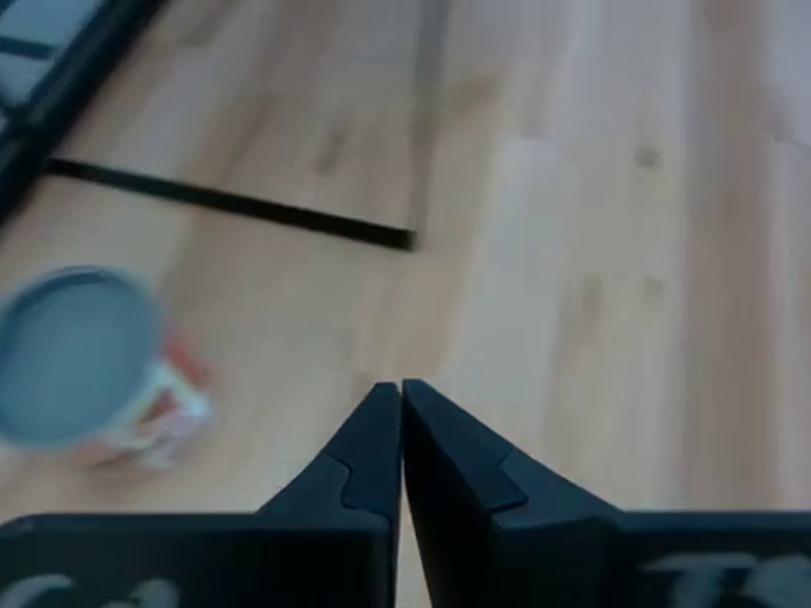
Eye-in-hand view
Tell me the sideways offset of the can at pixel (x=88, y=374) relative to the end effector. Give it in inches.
Left: 4 inches.
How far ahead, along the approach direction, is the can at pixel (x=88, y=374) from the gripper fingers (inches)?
About 3 inches.
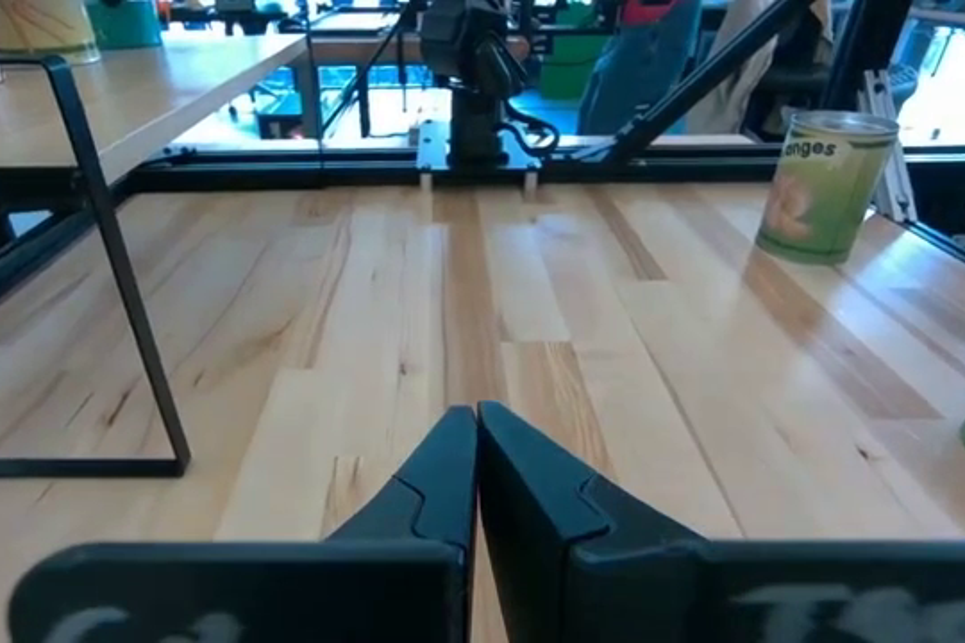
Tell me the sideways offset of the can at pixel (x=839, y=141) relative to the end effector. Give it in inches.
Right: 11 inches.
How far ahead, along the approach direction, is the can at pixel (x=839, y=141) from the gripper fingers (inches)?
About 13 inches.
